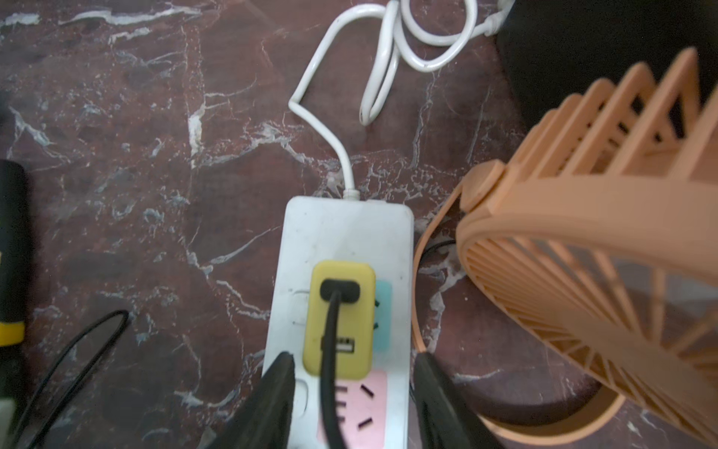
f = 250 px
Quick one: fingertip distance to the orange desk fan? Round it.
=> Around 8 centimeters
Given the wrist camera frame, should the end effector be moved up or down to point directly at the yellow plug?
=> Up
